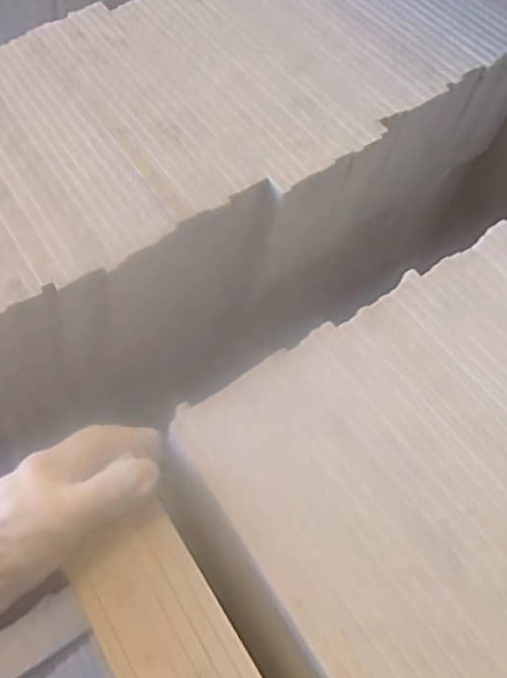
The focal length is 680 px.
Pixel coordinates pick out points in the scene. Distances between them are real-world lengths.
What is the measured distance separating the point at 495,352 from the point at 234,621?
9.87 inches

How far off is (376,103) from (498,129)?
22.1 centimetres

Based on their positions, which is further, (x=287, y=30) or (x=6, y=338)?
(x=287, y=30)

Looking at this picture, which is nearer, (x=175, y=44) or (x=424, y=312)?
(x=424, y=312)

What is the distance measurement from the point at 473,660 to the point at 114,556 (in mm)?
210

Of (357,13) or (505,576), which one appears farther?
(357,13)

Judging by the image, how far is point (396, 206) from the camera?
0.765 metres

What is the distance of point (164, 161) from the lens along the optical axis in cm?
58.0

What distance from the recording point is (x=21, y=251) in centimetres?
54.2

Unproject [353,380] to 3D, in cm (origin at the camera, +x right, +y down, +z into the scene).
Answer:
(6.7, 2.5, 49.4)

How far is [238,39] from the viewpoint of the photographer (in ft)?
2.143

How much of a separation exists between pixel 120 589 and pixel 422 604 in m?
0.176

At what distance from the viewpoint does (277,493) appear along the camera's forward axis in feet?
1.524

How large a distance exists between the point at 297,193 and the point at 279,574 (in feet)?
0.988

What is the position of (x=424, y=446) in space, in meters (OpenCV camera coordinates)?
(0.108, 0.065, 0.475)

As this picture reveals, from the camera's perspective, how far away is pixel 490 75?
0.653 meters

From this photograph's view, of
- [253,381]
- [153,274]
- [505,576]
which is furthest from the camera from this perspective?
[153,274]

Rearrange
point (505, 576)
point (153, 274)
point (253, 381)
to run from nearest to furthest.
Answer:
point (505, 576) → point (253, 381) → point (153, 274)

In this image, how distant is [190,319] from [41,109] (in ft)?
0.827

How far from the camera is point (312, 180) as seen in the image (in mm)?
586

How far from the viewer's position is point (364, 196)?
2.272 feet

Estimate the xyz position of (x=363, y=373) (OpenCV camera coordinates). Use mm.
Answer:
(75, 19, 496)

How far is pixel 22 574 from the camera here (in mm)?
422
